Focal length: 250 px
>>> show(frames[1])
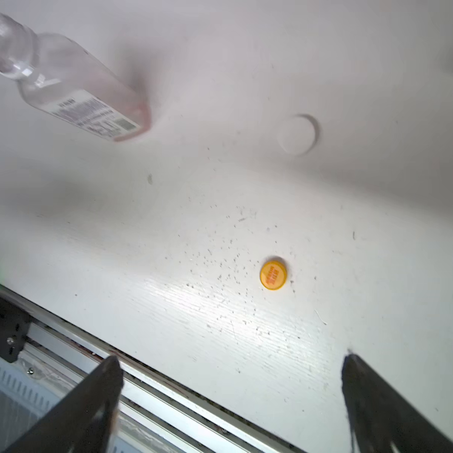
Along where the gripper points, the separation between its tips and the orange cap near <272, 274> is 164 millimetres.
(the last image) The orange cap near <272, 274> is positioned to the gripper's right.
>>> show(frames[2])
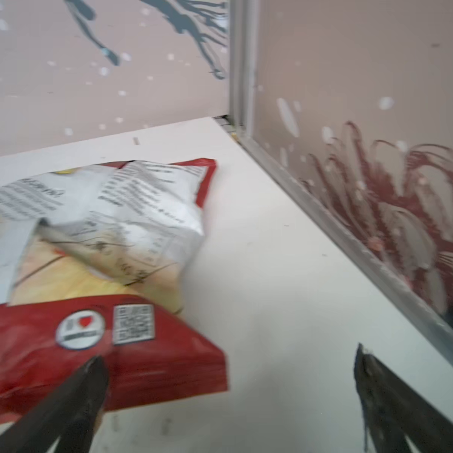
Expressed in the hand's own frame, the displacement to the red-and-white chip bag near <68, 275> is 76 millimetres to the left, 16 millimetres up and 31 millimetres forward.
